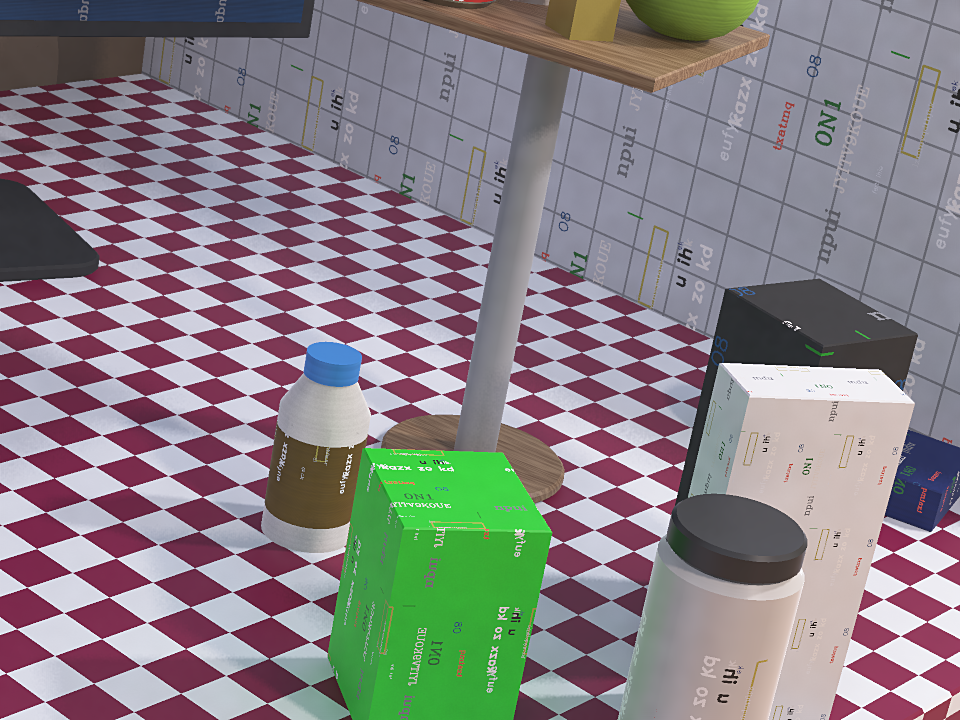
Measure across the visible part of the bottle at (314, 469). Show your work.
Actual span ≈ 11.6 cm
Edges: (302, 551), (335, 343)
Apparent span = √((335 - 302)² + (551 - 343)²) = 211 px
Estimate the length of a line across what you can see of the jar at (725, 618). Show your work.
Actual span ≈ 6.8 cm
Edges: (645, 600), (790, 633)
Apparent span = √((790 - 645)² + (633 - 600)²) = 149 px
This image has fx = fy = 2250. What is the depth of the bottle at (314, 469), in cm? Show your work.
Distance from the camera = focal length · actual span / apparent span = 2250 · 11.6 / 211 = 123.7 cm
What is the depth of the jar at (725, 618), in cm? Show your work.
Distance from the camera = focal length · actual span / apparent span = 2250 · 6.8 / 149 = 102.7 cm
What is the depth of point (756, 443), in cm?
106.7
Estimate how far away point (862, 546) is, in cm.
111.2
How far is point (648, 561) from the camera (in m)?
1.296
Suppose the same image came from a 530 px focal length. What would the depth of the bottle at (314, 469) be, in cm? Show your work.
Distance from the camera = focal length · actual span / apparent span = 530 · 11.6 / 211 = 29.1 cm
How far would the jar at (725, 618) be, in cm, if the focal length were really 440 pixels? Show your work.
Distance from the camera = focal length · actual span / apparent span = 440 · 6.8 / 149 = 20.1 cm
